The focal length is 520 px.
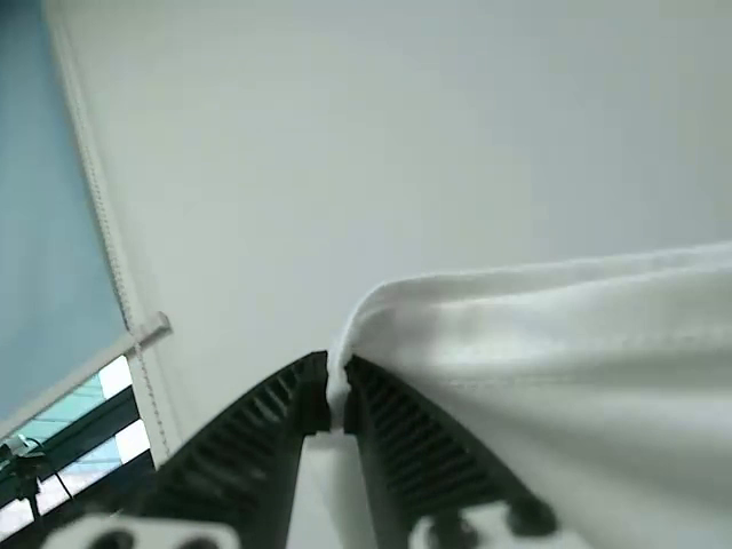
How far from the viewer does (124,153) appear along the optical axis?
0.461m

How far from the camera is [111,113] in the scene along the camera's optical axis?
1.613 ft

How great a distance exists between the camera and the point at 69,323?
48.5 centimetres

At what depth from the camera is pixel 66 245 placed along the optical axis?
517 mm

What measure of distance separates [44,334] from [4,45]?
484 mm

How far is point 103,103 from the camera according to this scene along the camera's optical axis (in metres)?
0.505

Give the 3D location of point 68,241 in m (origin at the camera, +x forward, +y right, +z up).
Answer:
(0.516, -0.295, 0.034)

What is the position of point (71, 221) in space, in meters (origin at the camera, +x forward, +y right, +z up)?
(0.521, -0.294, 0.055)

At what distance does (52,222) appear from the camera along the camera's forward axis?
54.4 centimetres

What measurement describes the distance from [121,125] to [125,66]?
0.229ft

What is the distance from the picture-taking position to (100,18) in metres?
0.561

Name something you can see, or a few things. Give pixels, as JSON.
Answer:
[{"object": "shirt", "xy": [549, 344]}]

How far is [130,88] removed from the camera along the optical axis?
1.597 feet

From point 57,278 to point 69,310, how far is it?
4.7 cm
